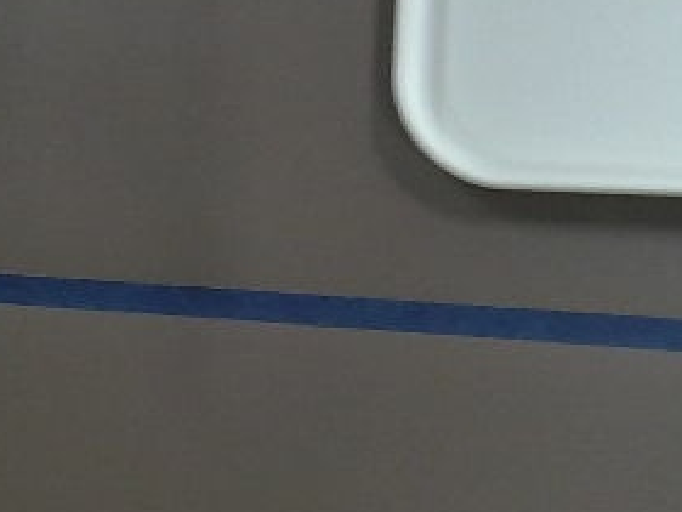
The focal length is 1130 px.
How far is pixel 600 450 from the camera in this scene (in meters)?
0.34

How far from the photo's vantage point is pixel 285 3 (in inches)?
14.61

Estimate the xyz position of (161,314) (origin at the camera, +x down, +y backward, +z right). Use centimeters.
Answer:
(1.8, -35.8, -5.7)

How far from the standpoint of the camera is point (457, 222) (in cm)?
35.7

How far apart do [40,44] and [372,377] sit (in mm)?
154

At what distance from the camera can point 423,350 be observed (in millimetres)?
352

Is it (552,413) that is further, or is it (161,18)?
(161,18)

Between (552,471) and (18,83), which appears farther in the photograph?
(18,83)

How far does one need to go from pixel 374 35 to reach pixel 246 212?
69mm

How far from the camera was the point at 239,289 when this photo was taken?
1.174ft

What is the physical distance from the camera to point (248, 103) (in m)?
0.37

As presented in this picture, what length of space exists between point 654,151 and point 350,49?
9.8cm

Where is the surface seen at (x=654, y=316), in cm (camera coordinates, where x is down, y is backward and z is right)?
(1.9, -35.0, 9.4)

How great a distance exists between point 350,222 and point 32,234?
0.10 metres

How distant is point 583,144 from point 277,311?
0.11 m

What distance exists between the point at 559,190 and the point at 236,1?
11.9cm

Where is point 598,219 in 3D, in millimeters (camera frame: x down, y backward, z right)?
(-10, -355, 78)

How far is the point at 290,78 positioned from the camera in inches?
14.46

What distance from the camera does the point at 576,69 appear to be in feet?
1.18

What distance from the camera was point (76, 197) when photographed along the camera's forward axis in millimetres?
366
